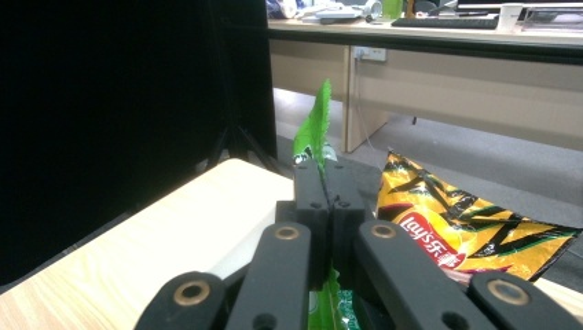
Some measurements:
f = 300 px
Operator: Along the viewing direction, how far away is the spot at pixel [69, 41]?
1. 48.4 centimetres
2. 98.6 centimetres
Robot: 2.
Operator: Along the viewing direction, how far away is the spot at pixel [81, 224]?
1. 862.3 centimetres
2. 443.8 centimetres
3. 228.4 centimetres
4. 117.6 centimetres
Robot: 4.
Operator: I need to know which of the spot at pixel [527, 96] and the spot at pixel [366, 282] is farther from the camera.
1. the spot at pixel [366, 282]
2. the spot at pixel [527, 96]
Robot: 2.
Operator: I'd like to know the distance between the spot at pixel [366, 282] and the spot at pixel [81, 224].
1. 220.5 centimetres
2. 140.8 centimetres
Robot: 2.
